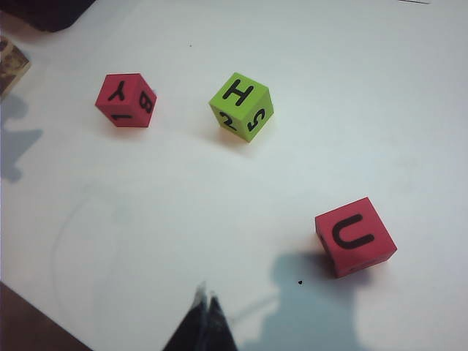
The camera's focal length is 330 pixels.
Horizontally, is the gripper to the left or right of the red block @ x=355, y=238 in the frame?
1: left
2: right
1
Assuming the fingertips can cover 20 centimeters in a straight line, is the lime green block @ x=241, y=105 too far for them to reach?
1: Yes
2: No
1
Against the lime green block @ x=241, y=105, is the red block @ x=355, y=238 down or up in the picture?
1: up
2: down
2
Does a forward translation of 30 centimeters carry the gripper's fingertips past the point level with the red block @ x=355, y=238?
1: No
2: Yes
2
